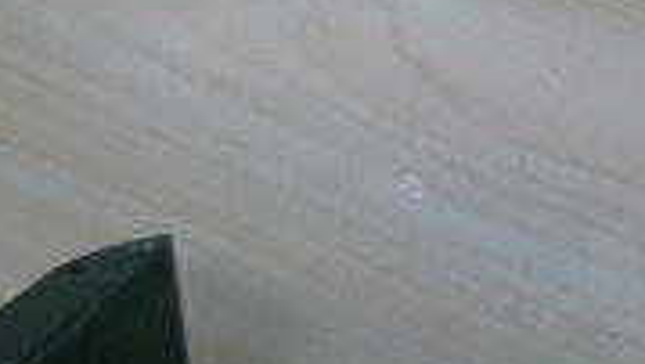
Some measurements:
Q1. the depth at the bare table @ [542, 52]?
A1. Around 0.117 metres.

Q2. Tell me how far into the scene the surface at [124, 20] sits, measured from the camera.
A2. Around 0.135 metres.

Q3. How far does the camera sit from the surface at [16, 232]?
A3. Around 0.119 metres.

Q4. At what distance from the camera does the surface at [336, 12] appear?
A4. Around 0.128 metres.

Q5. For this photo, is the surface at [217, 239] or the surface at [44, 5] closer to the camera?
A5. The surface at [217, 239].

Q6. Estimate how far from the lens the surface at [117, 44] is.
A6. Around 0.133 metres.

